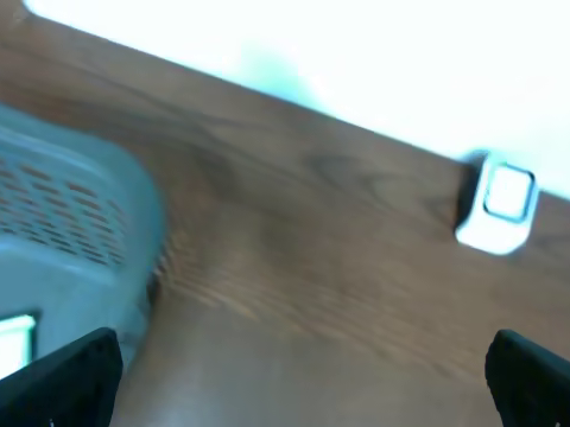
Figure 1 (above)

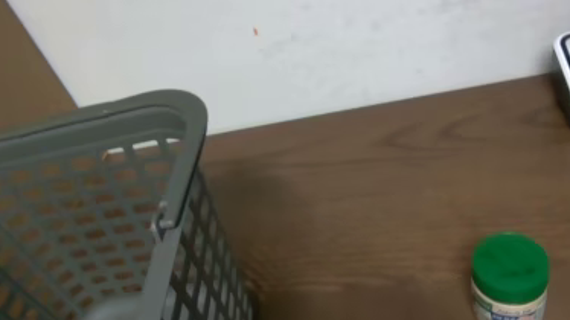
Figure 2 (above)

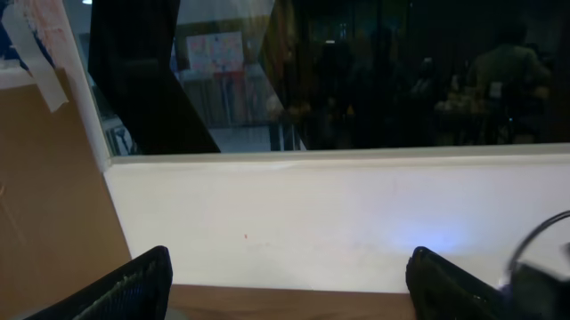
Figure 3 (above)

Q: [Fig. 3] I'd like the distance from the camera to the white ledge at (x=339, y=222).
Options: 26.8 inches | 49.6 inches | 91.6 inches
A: 26.8 inches
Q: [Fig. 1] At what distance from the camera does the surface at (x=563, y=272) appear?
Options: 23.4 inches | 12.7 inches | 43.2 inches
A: 23.4 inches
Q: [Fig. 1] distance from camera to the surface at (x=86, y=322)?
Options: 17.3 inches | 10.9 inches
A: 17.3 inches
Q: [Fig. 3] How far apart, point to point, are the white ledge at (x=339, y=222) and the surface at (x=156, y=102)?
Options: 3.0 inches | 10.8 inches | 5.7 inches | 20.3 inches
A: 20.3 inches
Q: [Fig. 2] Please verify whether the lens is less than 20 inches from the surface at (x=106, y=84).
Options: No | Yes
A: No
